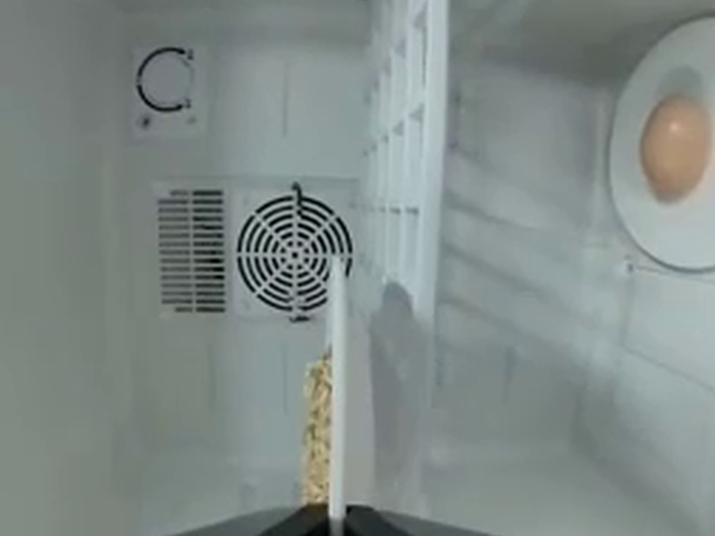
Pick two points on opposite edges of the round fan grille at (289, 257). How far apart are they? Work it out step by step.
Physical size ≈ 8.0 cm
Endpoints: (258, 299), (328, 206)
Size in pixels = √((328 − 258)² + (299 − 206)²) = 116 px
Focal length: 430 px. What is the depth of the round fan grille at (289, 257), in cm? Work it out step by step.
Depth = focal length × physical size / size in pixels = 430 × 8.0 / 116 = 29.7 cm
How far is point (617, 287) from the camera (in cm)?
30.7
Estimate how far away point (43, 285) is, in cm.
20.7
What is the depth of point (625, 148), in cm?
27.7
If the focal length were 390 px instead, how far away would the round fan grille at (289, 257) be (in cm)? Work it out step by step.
Depth = focal length × physical size / size in pixels = 390 × 8.0 / 116 = 26.9 cm
